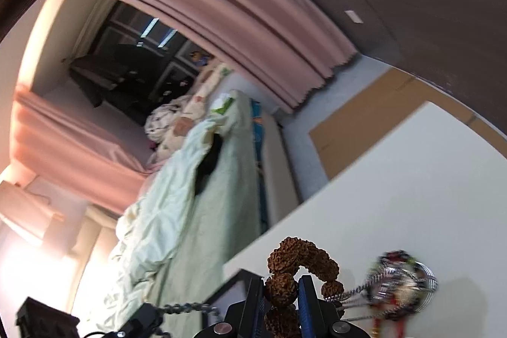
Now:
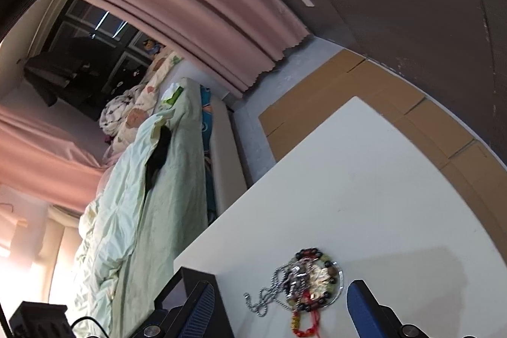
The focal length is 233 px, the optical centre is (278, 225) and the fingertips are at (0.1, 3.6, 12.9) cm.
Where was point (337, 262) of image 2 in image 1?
[425, 266]
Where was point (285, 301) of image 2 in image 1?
[365, 308]
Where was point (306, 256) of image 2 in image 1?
[391, 259]
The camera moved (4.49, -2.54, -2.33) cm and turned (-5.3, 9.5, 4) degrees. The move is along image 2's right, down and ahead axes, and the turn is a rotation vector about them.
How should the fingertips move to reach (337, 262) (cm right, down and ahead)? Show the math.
Same point in image 1: (425, 266)
Lens distortion: too large to triangulate
Estimated depth ≈ 21.8 cm
Right of the camera ≈ 5.7 cm
Down from the camera ≈ 3.6 cm
Offset = (right, down, depth) - fingertips = (5.7, 3.6, 21.8) - (0.1, 3.6, 12.9) = (5.6, 0.0, 8.9) cm
Would closing now pinch that exact spot? no
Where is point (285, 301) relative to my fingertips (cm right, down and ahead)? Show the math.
Same point in image 1: (365, 308)
Lens distortion: too large to triangulate
Estimated depth ≈ 24.3 cm
Right of the camera ≈ 0.7 cm
Down from the camera ≈ 8.3 cm
Offset = (right, down, depth) - fingertips = (0.7, 8.3, 24.3) - (0.1, 3.6, 12.9) = (0.6, 4.7, 11.4) cm
Would closing now pinch that exact spot? no
